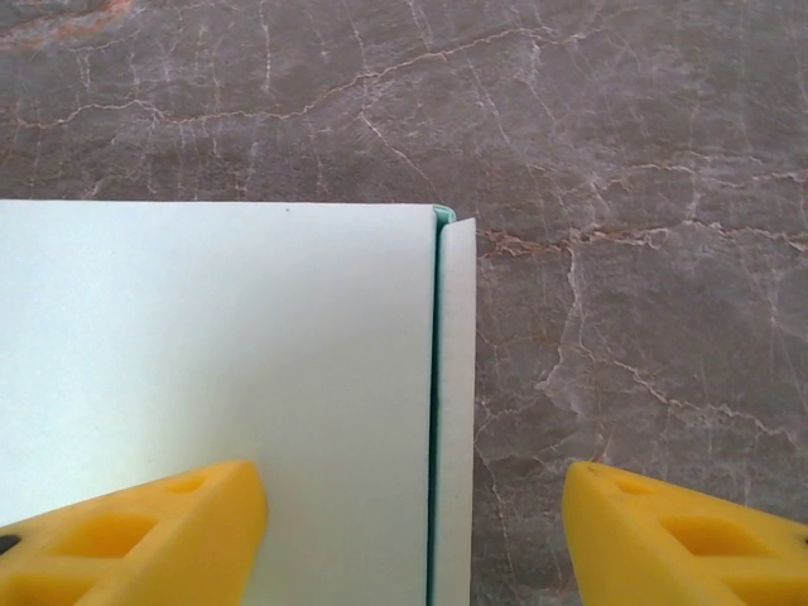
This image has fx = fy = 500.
How far past the fingertips, in the pointing direction, is the sheet located at column 215, row 341?
0.7 inches.
How much up-down offset separates the sheet located at column 215, row 341 from the TCP's approach line in the tool frame?
Up by 0.8 inches.
For the next grasp on the sheet located at column 215, row 341, shift left or shift right?
Left.
